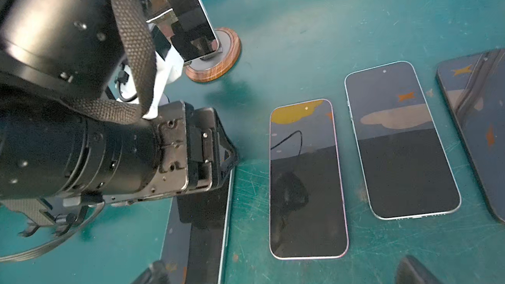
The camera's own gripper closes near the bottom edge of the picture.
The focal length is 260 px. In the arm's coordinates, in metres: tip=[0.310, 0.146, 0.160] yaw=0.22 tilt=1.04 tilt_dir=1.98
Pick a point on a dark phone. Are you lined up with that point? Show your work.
Dark phone: at (410, 180)
Spot straight below the gripper: (328, 282)
Offset right in the picture ≈ 0.079 m
Offset up in the picture ≈ 0.071 m
Picture right, in the arm's axes = (cos(yaw), sin(yaw)) = (cos(0.22), sin(0.22)) = (0.976, 0.218)
Picture up, in the arm's axes = (-sin(yaw), cos(yaw)) = (-0.218, 0.976)
Move = offset right · picture right + offset up · picture up = 0.079 · (0.976, 0.218) + 0.071 · (-0.218, 0.976) = (0.062, 0.087) m
Goal = tip + move = (0.310, 0.146) + (0.062, 0.087) = (0.372, 0.233) m
Length of the move = √(0.062² + 0.087²) = 0.107 m
Lined up (within 0.02 m)? 0.107 ≥ 0.02, so no
